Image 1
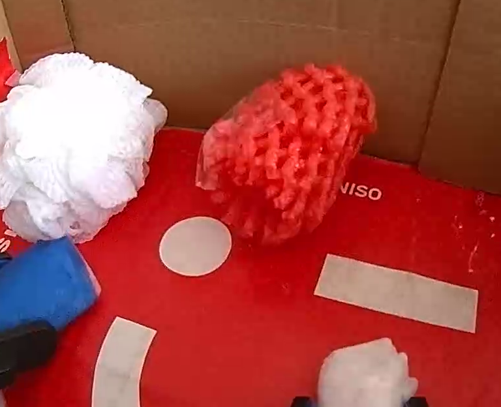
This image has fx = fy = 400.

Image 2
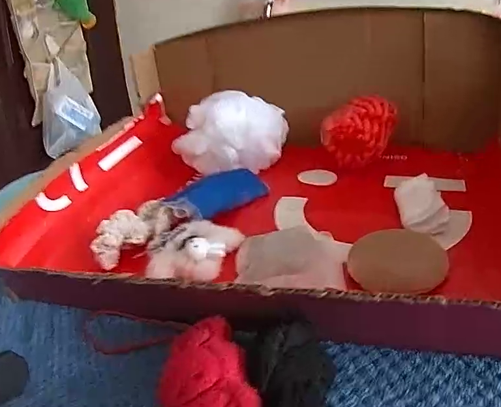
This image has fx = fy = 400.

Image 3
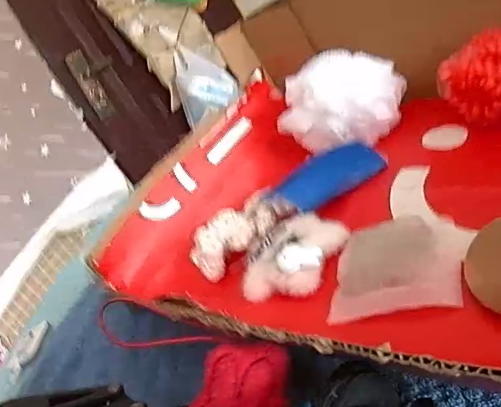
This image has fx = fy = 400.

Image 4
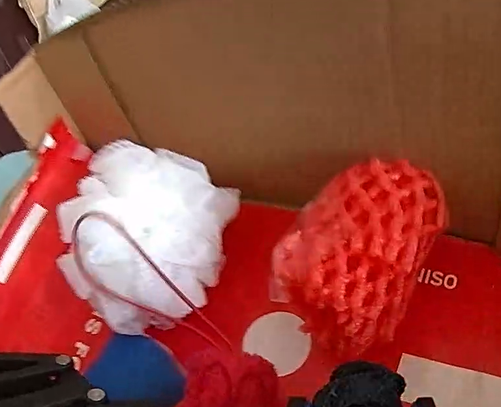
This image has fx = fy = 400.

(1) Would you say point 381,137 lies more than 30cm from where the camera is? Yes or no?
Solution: No.
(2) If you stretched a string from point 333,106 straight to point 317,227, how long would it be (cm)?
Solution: 5.1cm.
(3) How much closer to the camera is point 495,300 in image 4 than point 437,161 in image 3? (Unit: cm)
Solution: 7.9cm.
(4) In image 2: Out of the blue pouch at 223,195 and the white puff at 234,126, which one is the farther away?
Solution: The white puff.
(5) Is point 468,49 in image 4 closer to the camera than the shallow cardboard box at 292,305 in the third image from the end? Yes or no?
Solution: Yes.
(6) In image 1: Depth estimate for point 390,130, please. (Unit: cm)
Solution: 18.1cm.
